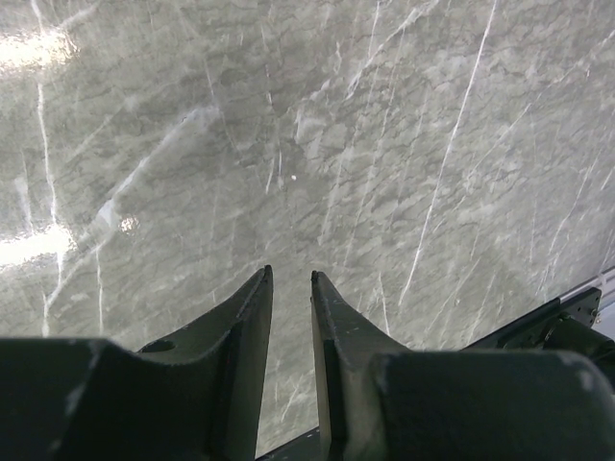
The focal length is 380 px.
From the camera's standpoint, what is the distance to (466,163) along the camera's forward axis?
0.34 meters

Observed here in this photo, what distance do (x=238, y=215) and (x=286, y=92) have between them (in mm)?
87

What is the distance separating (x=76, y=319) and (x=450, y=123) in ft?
1.03

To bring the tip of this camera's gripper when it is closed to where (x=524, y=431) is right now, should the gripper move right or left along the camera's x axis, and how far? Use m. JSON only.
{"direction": "right", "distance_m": 0.023}

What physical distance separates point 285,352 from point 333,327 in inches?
9.66

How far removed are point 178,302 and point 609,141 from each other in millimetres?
495

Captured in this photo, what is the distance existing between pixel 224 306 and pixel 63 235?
0.538 feet

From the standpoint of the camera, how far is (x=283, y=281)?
294 millimetres

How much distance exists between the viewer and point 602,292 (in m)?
0.55

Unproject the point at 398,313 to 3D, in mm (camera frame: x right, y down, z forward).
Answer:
(90, 79, 367)

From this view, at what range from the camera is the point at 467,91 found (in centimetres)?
31.1

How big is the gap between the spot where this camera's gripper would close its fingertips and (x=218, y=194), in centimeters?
11.9

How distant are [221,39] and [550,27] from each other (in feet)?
0.97

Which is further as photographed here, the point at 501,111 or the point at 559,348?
the point at 559,348

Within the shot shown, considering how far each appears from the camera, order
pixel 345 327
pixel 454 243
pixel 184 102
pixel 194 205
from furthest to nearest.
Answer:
pixel 454 243, pixel 194 205, pixel 184 102, pixel 345 327

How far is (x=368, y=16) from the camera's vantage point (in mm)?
251

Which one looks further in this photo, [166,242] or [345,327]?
[166,242]

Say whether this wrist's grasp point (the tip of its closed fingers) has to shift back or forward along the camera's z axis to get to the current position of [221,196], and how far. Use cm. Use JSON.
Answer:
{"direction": "forward", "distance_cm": 10.0}

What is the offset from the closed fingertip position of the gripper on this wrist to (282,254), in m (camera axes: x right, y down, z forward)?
(-0.012, -0.001, 0.136)

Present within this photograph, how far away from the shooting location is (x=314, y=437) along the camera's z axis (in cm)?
37.2

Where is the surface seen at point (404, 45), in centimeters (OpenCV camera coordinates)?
(7.1, -13.6, 27.0)

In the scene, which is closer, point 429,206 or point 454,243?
point 429,206

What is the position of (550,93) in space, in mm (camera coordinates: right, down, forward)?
(234, -134, 357)

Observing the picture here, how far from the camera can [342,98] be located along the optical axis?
0.864 feet

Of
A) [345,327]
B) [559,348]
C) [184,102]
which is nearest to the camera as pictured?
[345,327]

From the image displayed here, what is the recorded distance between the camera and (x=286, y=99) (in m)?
0.25

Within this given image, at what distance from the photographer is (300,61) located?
0.24 m
